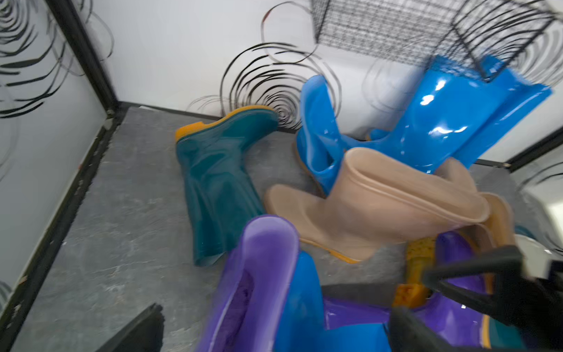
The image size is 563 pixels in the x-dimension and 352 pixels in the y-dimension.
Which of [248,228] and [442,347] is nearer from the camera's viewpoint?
[442,347]

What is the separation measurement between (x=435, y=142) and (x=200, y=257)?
20.95 inches

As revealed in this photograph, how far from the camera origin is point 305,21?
0.472m

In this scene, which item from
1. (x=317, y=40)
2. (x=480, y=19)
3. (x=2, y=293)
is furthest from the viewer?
(x=480, y=19)

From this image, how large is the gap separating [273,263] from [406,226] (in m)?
0.214

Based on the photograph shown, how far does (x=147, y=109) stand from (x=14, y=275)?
1.272ft

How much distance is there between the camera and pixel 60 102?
45.4cm

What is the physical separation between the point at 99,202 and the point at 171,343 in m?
0.280

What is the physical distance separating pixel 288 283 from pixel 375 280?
1.198 ft

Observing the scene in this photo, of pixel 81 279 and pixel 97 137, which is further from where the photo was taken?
pixel 97 137

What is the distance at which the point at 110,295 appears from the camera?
375mm

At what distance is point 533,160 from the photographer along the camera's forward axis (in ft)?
2.390

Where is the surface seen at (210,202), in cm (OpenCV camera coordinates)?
(-13.3, 4.7, 43.6)

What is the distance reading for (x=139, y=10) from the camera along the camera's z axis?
46.0 cm

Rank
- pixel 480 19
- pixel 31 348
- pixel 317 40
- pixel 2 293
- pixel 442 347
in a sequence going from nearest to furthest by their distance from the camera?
1. pixel 442 347
2. pixel 317 40
3. pixel 31 348
4. pixel 2 293
5. pixel 480 19

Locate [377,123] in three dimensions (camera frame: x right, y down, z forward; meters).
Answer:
(0.269, -0.137, 0.669)

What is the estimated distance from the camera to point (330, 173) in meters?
0.314

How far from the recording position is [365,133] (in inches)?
27.45

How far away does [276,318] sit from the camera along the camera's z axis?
171mm

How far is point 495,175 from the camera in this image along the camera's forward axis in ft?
2.344

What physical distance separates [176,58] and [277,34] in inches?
9.22

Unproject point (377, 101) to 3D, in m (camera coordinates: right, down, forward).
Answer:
(0.248, -0.180, 0.614)
